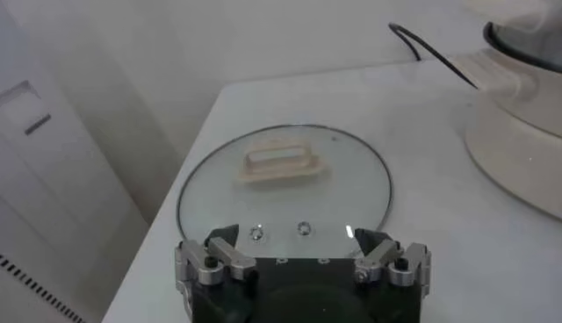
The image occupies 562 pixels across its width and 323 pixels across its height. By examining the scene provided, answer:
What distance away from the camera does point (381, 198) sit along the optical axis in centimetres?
34.7

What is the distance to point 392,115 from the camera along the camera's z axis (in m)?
0.49

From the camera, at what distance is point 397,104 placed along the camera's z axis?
517 mm

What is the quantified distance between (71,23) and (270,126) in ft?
1.63

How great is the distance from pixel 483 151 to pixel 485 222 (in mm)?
96

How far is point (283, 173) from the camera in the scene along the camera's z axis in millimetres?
358

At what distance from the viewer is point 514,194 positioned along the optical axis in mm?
329

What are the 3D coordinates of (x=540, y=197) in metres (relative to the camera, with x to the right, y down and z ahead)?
(0.266, 0.035, 0.295)

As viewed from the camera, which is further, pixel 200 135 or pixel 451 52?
pixel 451 52

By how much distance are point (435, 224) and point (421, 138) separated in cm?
16.4

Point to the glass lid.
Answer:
[281,189]

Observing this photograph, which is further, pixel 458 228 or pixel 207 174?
pixel 207 174

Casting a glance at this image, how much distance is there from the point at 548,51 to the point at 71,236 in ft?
2.55

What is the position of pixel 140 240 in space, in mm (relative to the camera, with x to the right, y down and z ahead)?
(-389, 211, 784)

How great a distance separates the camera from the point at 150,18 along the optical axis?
23.70 inches

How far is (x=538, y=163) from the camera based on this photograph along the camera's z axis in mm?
285

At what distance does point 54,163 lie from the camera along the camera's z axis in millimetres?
548

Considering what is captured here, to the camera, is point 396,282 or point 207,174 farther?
point 207,174
